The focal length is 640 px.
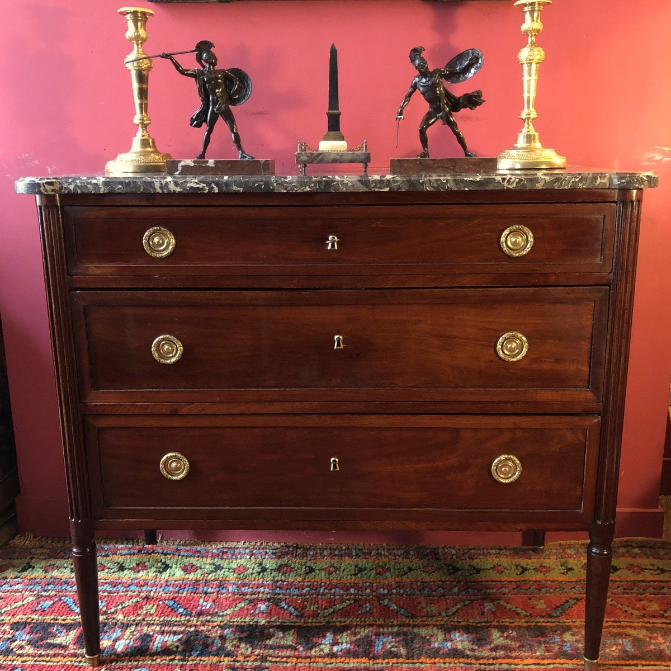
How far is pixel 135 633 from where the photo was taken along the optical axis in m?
1.54

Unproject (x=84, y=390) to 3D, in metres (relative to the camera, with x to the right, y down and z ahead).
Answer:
(-0.52, 0.11, 1.31)

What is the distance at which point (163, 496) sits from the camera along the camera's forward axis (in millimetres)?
1362

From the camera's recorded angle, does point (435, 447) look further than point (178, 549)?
No

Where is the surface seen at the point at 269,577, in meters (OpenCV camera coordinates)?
(-0.18, 0.67, 1.77)

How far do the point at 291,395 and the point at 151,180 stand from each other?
1.63 ft

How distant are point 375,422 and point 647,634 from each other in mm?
892

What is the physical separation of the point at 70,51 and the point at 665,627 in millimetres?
2147

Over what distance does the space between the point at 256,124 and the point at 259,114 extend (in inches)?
1.1

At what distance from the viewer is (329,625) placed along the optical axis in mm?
1566

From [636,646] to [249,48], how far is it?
1.79 metres

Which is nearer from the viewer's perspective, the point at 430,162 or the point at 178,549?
the point at 430,162

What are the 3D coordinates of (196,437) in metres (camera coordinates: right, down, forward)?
(-0.29, 0.21, 1.33)

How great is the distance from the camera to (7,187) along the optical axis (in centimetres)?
181

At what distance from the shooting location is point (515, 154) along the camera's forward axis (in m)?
1.43

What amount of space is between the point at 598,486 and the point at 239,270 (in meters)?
0.86

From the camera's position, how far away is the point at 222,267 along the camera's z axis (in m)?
1.24

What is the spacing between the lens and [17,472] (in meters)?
2.06

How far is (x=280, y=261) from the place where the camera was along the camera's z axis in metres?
1.24

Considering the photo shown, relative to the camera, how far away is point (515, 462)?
1.31 meters

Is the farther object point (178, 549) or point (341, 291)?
point (178, 549)
